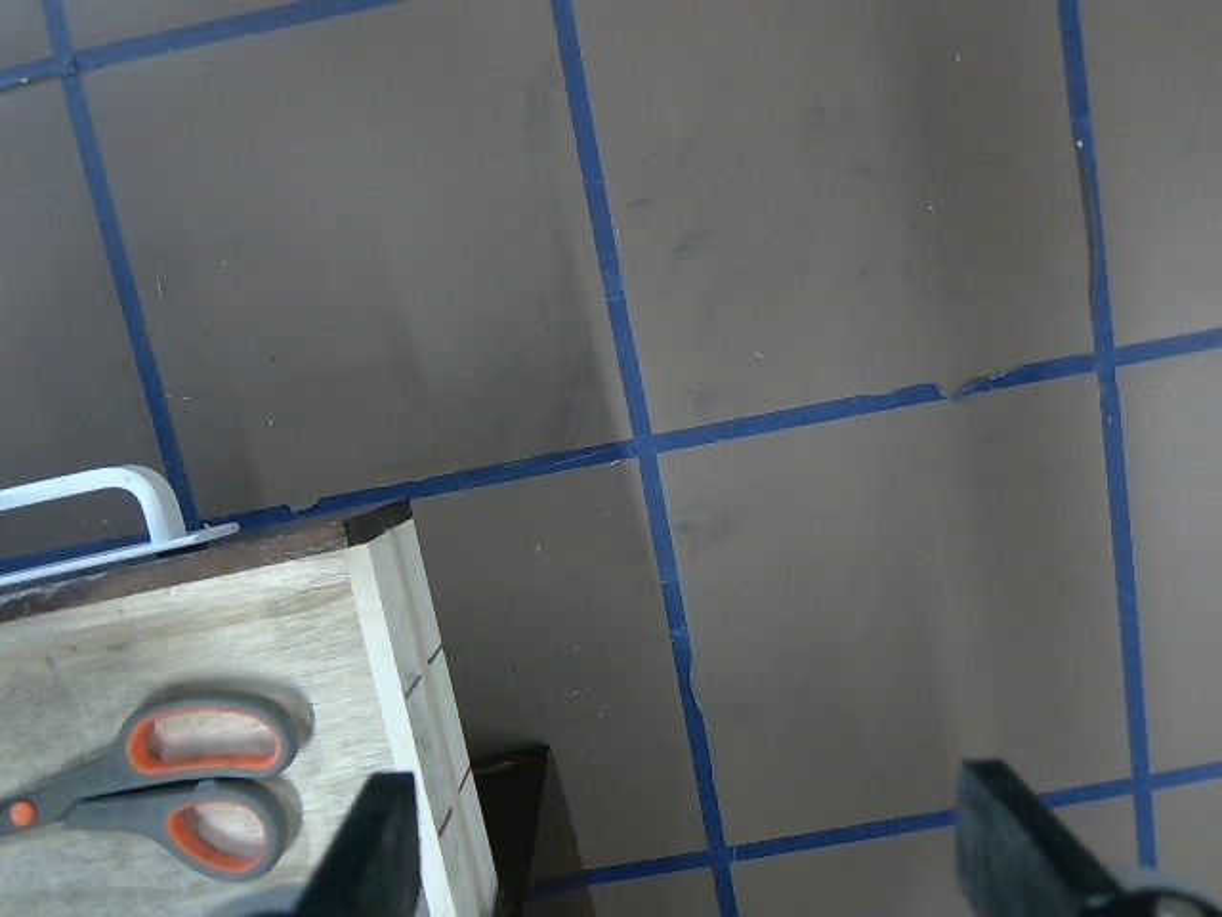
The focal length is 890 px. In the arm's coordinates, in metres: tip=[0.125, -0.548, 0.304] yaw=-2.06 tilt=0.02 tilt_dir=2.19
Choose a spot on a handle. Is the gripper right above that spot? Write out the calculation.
Handle: pixel (222, 826)
Spot straight below the gripper: (646, 502)
Error right in the image: about -0.181 m
Error up in the image: about -0.112 m
Image right, in the arm's axes = (cos(yaw), sin(yaw)) = (cos(-2.06), sin(-2.06)) = (-0.470, -0.883)
Image up, in the arm's axes = (-sin(yaw), cos(yaw)) = (0.883, -0.470)
Move = error right * image right + error up * image up = -0.181 * (-0.470, -0.883) + (-0.112) * (0.883, -0.470) = (-0.014, 0.212) m
Goal = tip + move = (0.125, -0.548) + (-0.014, 0.212) = (0.111, -0.336) m
Length of the move = sqrt((-0.014)^2 + 0.212^2) = 0.212 m
Lined up (within 0.02 m)? 0.212 >= 0.02, so no
